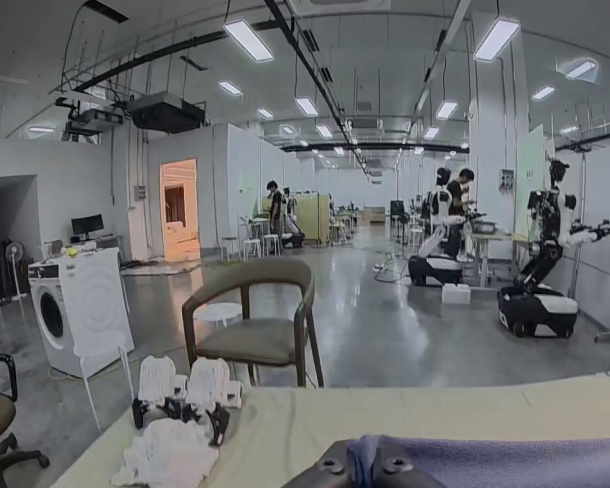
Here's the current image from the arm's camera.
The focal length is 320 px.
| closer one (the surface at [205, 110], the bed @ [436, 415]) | bed @ [436, 415] |
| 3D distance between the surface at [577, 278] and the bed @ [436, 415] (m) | 3.193 |
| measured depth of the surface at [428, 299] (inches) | 131.7 |
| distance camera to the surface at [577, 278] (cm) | 259.5 |
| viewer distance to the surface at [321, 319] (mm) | 3008 |
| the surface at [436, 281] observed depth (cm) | 374.2 |
